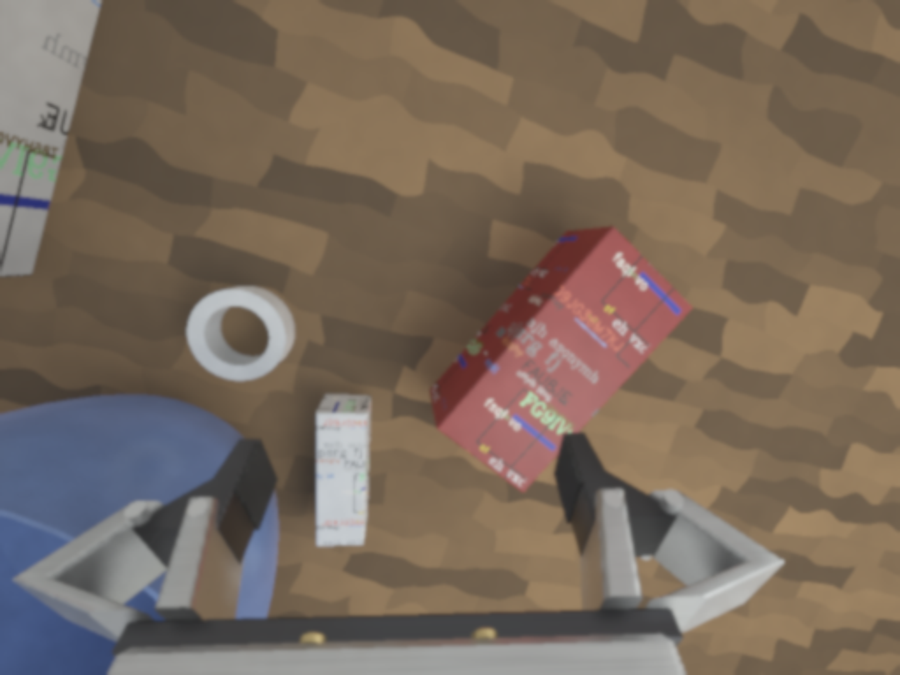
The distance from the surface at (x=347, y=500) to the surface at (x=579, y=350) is 14.9cm.
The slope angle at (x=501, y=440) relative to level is 0°.
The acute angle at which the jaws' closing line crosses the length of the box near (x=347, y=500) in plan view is 85°.
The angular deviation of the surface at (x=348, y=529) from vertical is 90°.
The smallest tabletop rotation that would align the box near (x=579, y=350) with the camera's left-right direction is 49°.
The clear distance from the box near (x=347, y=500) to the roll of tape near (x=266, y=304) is 3.2cm.
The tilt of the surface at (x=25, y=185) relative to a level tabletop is 90°.
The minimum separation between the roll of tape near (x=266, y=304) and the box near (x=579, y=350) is 8.4cm.
